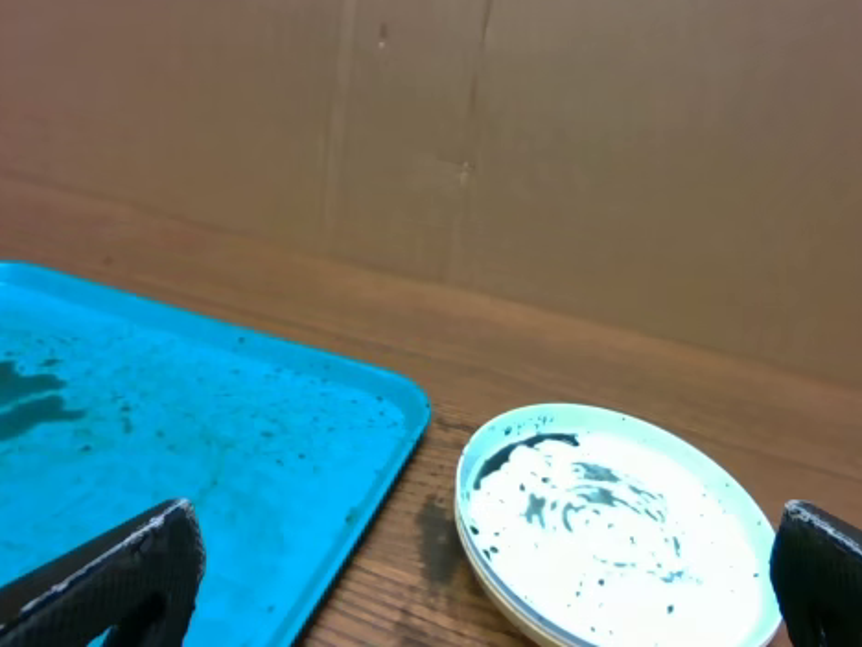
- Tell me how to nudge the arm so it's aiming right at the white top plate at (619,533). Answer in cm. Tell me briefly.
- 7.5 centimeters right and 18.3 centimeters down.
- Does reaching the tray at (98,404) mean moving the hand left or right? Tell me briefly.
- The tray at (98,404)? left.
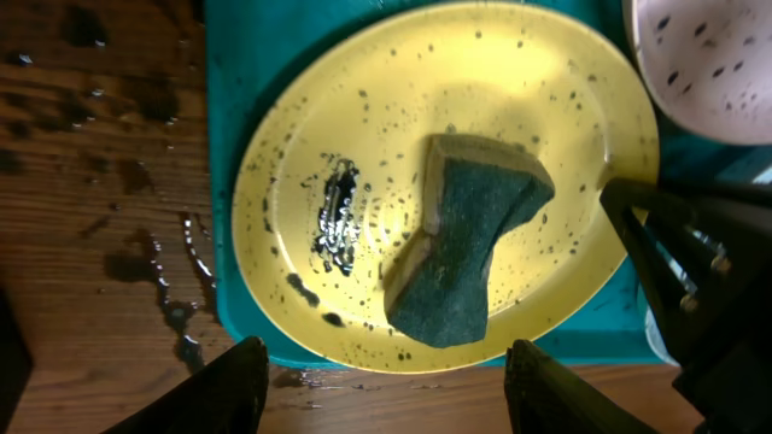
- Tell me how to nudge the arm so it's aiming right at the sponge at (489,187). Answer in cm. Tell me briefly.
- 3.9 centimeters right and 1.8 centimeters up.
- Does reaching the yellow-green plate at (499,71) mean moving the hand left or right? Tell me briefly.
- The yellow-green plate? right.
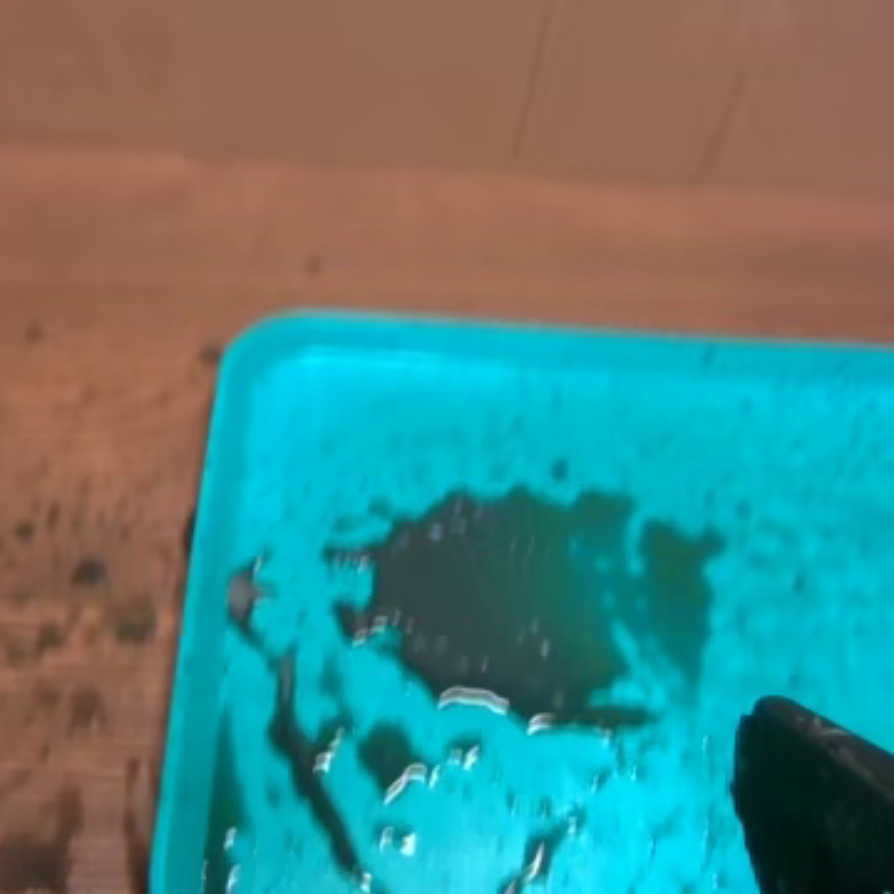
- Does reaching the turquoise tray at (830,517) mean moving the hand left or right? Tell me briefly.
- The turquoise tray? right.
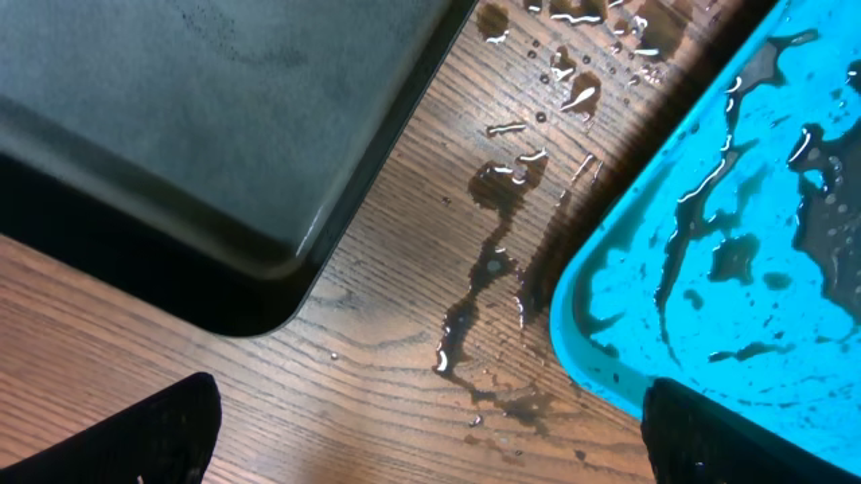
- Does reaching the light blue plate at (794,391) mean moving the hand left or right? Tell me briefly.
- The light blue plate? right.
